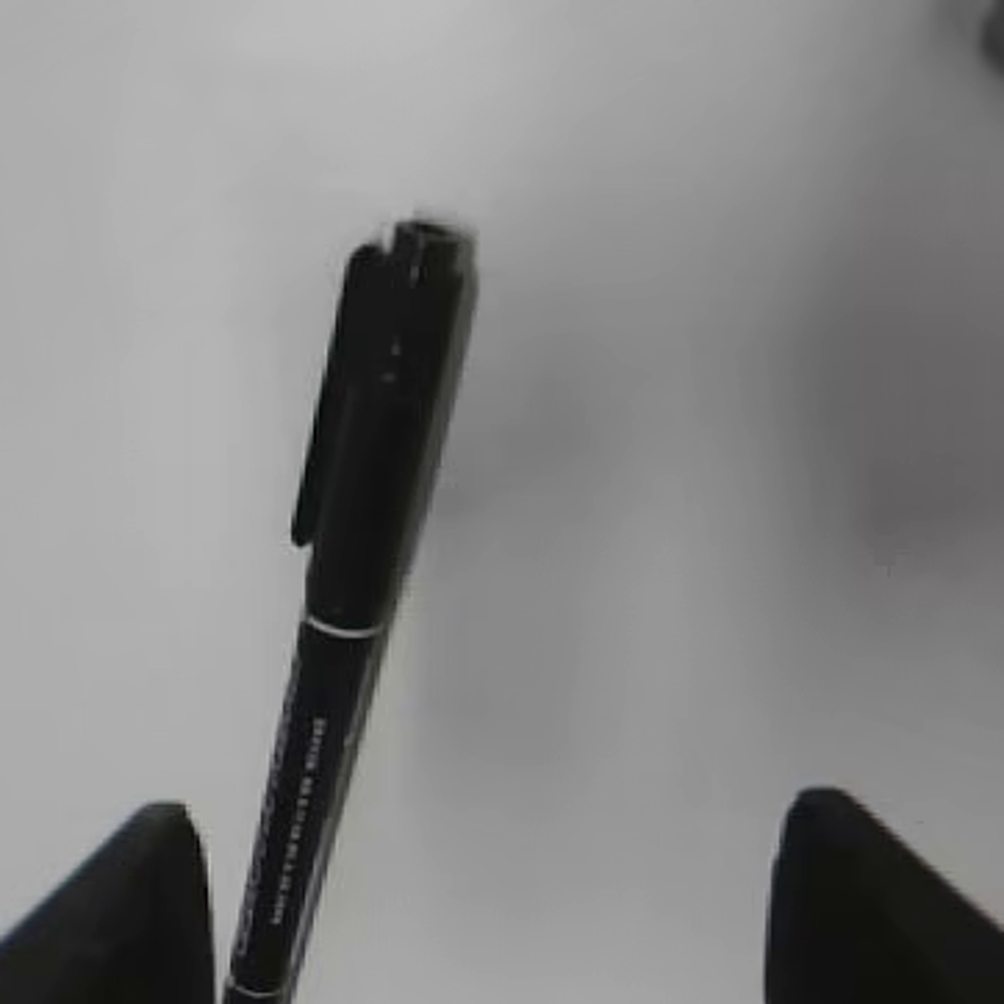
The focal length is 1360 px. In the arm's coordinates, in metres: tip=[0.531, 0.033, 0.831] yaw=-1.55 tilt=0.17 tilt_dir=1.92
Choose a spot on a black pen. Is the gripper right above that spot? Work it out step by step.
Black pen: pixel (381, 403)
Where the gripper would land: (557, 611)
Offset right in the picture ≈ -0.020 m
Offset up in the picture ≈ 0.027 m
Picture right, in the arm's axes = (cos(yaw), sin(yaw)) = (cos(-1.55), sin(-1.55)) = (0.021, -1.000)
Picture up, in the arm's axes = (-sin(yaw), cos(yaw)) = (1.000, 0.021)
Move = offset right × picture right + offset up × picture up = -0.020 × (0.021, -1.000) + 0.027 × (1.000, 0.021) = (0.027, 0.021) m
New position = tip + move = (0.531, 0.033) + (0.027, 0.021) = (0.558, 0.054) m
Distance to move = √(0.027² + 0.021²) = 0.034 m
Lined up (within 0.02 m)? 0.034 ≥ 0.02, so no
